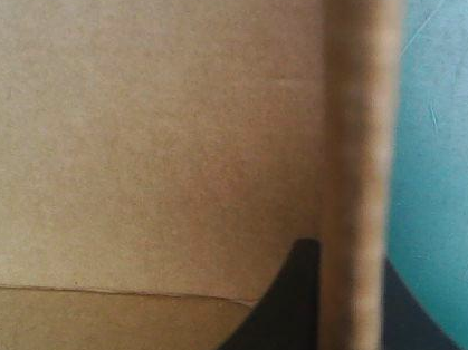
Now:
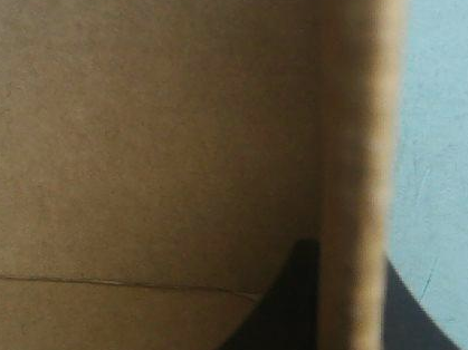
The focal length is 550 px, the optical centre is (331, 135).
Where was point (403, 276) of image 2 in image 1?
[461, 213]
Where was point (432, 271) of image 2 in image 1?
out of view
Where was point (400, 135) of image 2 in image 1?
[466, 26]
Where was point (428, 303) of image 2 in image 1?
out of view
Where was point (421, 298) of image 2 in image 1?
out of view
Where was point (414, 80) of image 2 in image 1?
out of view
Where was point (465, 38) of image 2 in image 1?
out of view
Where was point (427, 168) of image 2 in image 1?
out of view
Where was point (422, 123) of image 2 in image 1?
out of view
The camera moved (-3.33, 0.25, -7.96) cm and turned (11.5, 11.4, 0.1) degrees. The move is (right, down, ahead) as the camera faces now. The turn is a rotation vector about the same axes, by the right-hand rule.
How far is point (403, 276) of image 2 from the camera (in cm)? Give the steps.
Same point in image 1: (461, 213)
Lens distortion: small
With the camera's turn undone = (461, 213) rotated by (-11.5, -11.4, -0.1) degrees = (353, 327)
Disparity in y = 327 - 276 = 51 px
Pixels from centre = 327 - 135 = 192 px
Depth = (focal length * move down - pixels from centre * move ahead) / disparity = (550 * 0.25 - 192 * (-7.96)) / 51 = (137.5 - (-1528.32)) / 51 = 1665.82 / 51 = 32.7 cm
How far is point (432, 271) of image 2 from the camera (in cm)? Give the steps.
Same point in image 1: out of view, so can't triangulate
Depth ≈ 33.0 cm
